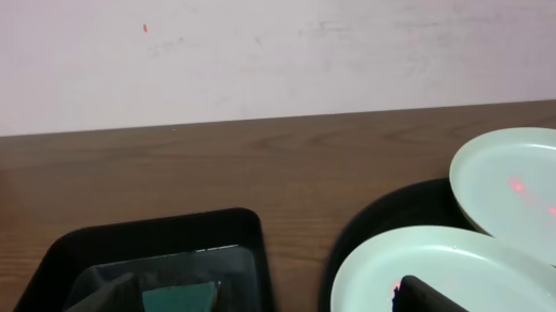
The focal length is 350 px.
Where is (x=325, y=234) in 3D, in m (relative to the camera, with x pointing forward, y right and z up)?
(0.357, 0.049, -0.081)

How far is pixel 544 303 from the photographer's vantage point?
26.1 centimetres

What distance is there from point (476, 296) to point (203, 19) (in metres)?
0.50

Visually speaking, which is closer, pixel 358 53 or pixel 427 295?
pixel 427 295

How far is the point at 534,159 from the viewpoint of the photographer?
1.266 feet

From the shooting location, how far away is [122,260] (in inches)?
13.12

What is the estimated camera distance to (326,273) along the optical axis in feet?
0.97

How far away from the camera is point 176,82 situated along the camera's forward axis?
584 millimetres

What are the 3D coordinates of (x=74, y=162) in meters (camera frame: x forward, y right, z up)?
(0.529, -0.317, -0.011)

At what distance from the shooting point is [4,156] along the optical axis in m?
0.56

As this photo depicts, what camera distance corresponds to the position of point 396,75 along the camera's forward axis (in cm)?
60.3

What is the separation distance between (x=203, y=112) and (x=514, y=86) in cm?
55.4

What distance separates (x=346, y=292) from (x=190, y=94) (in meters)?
0.44

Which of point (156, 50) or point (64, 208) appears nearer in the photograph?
point (64, 208)

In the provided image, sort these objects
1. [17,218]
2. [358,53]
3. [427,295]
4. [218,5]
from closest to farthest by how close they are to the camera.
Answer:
[427,295]
[17,218]
[218,5]
[358,53]

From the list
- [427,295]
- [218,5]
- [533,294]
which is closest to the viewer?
[427,295]

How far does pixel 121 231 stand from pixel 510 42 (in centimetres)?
65.1

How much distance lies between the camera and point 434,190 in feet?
1.26

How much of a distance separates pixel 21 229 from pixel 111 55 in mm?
300

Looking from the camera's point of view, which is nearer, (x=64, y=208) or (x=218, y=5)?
(x=64, y=208)

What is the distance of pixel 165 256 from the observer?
337 mm

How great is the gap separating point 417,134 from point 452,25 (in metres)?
0.19

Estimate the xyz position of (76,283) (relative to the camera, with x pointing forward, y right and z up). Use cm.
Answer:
(31.3, -18.8, -11.9)
